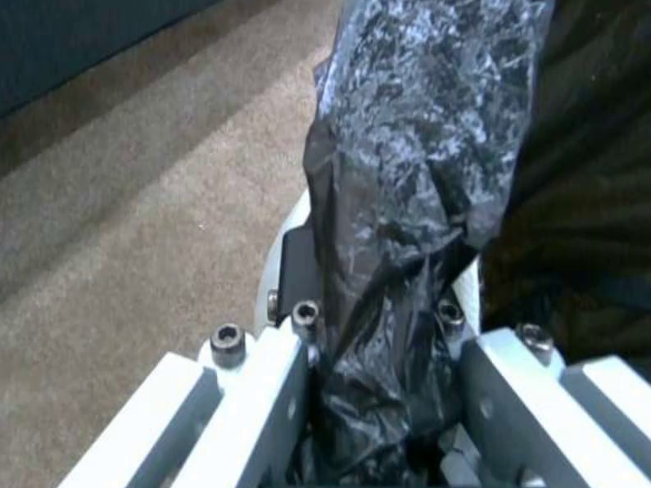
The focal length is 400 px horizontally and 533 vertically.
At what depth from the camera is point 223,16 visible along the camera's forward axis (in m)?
0.752

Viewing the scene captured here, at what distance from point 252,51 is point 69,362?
1.621 feet

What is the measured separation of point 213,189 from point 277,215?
96mm

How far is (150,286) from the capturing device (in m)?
0.484

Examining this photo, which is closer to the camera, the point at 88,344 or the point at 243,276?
the point at 88,344

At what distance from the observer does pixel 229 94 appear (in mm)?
666

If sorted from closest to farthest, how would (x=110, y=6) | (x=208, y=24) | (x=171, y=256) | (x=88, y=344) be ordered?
(x=110, y=6)
(x=88, y=344)
(x=171, y=256)
(x=208, y=24)

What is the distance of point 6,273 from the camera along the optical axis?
448mm

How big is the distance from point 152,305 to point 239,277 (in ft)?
0.354

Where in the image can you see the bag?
(429, 95)

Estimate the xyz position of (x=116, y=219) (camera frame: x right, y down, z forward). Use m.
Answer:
(-0.273, -0.025, 0.512)

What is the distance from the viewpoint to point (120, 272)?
483 mm

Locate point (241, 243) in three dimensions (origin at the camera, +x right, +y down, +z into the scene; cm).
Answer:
(-11.5, -0.1, 54.5)

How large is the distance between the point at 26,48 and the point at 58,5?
0.122 ft

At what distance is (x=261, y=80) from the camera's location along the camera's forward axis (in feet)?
2.302

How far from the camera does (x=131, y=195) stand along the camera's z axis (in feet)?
1.745

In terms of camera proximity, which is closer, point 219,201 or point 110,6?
point 110,6

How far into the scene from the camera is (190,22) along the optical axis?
0.721 meters
